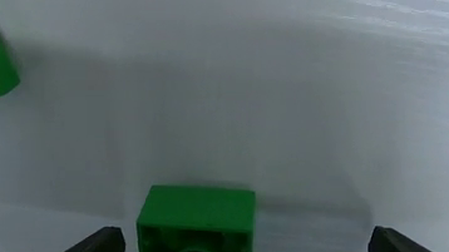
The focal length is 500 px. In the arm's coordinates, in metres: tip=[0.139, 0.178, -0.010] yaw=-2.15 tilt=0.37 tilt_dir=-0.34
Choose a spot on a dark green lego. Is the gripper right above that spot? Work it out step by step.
Dark green lego: pixel (193, 230)
Where the gripper would land: (245, 238)
Error right in the picture ≈ -0.014 m
Error up in the picture ≈ 0.007 m
Picture right, in the arm's axes = (cos(yaw), sin(yaw)) = (cos(-2.15), sin(-2.15)) = (-0.547, -0.837)
Picture up, in the arm's axes = (-sin(yaw), cos(yaw)) = (0.837, -0.547)
Move = error right * picture right + error up * picture up = -0.014 * (-0.547, -0.837) + 0.007 * (0.837, -0.547) = (0.014, 0.008) m
Goal = tip + move = (0.139, 0.178) + (0.014, 0.008) = (0.153, 0.186) m
Distance to move = sqrt(0.014^2 + 0.008^2) = 0.016 m
Lined up (within 0.02 m)? 0.016 < 0.02, so yes
